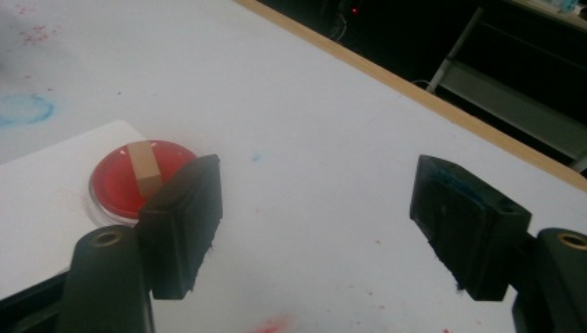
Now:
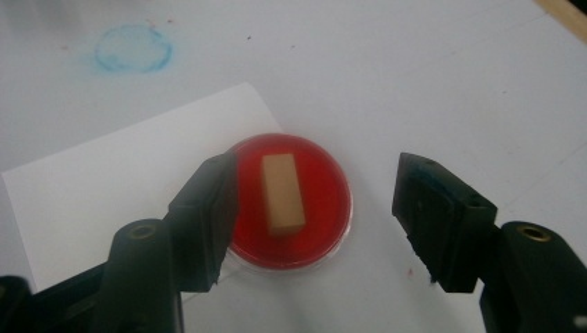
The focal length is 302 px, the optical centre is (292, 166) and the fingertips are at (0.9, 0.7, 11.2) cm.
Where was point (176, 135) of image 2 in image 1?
[61, 158]
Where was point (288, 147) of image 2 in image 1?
[148, 145]
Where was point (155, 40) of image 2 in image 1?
[37, 102]
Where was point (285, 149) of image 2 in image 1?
[146, 146]
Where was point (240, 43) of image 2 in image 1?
[111, 97]
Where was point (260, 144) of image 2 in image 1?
[128, 148]
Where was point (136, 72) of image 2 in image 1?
[21, 124]
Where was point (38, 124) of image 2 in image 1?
out of view
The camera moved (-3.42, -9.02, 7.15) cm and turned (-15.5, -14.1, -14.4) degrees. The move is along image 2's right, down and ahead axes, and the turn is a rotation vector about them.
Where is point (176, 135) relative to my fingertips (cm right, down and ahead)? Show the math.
Same point in image 1: (61, 158)
Lens distortion: small
With the camera's turn undone = (61, 158) rotated by (15.5, 14.1, 14.4) degrees = (169, 36)
Parallax in y = 36 - 135 = -99 px
Pixels from centre = 36 - 166 = -130 px
Depth = (focal length × move down - pixels from centre × move ahead) / parallax = (302 × (-9.02) - (-130) × 7.15) / (-99) = (-2724.04 - (-929.5)) / (-99) = -1794.54 / (-99) = 18.1 cm
Right of the camera = (x - centre x) × depth / focal length = (176 - 292) × 18.1 / 302 = -7.0 cm
Down from the camera = (y - centre y) × depth / focal length = (135 - 166) × 18.1 / 302 = -1.9 cm
Offset = (right, down, depth) - fingertips = (-7.0, -1.9, 18.1) - (0.9, 0.7, 11.2) = (-7.9, -2.6, 6.9) cm
Between the fingers? no
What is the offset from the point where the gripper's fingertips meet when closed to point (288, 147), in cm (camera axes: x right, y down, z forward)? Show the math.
Same point in image 1: (148, 145)
Lens distortion: small
With the camera's turn undone = (148, 145) rotated by (15.5, 14.1, 14.4) degrees = (244, 38)
Parallax in y = 38 - 147 = -109 px
Pixels from centre = 38 - 166 = -128 px
Depth = (focal length × move down - pixels from centre × move ahead) / parallax = (302 × (-9.02) - (-128) × 7.15) / (-109) = (-2724.04 - (-915.2)) / (-109) = -1808.84 / (-109) = 16.6 cm
Right of the camera = (x - centre x) × depth / focal length = (288 - 292) × 16.6 / 302 = -0.2 cm
Down from the camera = (y - centre y) × depth / focal length = (147 - 166) × 16.6 / 302 = -1.0 cm
Offset = (right, down, depth) - fingertips = (-0.2, -1.0, 16.6) - (0.9, 0.7, 11.2) = (-1.1, -1.7, 5.4) cm
Between the fingers? no
